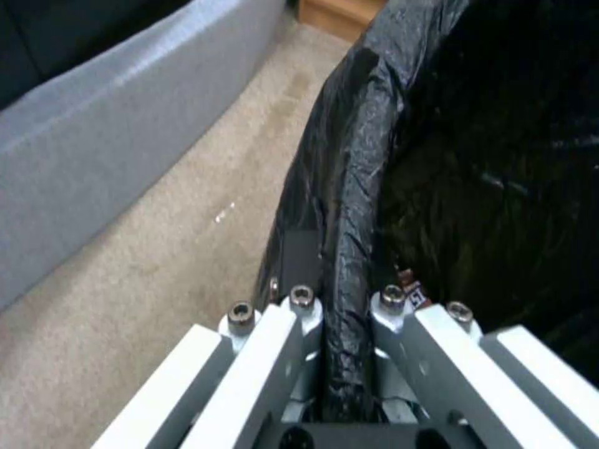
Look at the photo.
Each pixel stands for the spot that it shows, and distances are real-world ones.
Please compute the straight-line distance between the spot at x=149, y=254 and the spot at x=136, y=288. approximately 4.6 centimetres
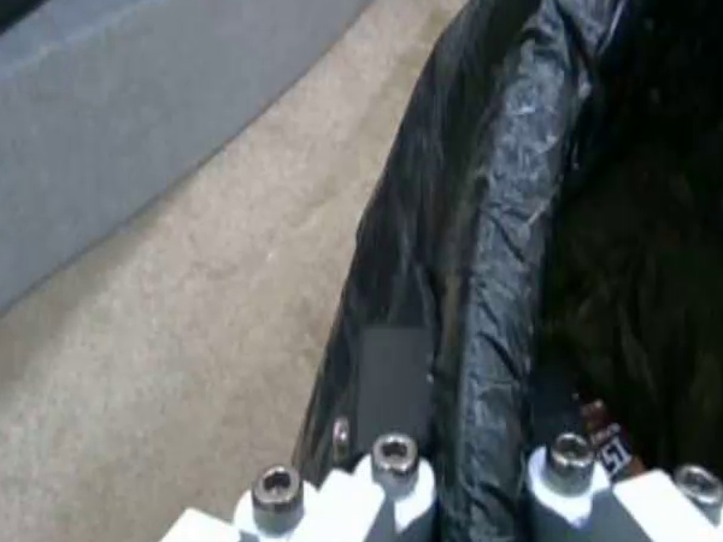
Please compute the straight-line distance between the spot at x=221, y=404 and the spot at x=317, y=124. approximately 31.4 centimetres
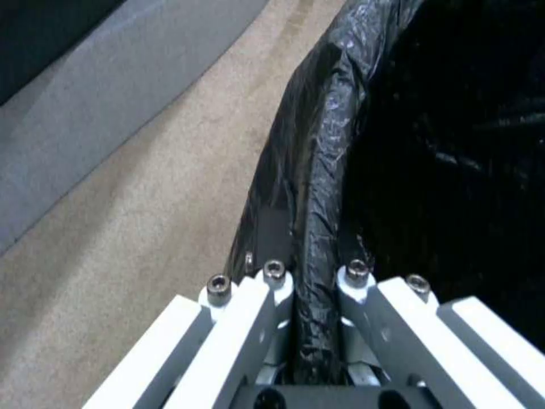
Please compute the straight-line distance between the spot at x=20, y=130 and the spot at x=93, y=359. approximately 25.7 centimetres
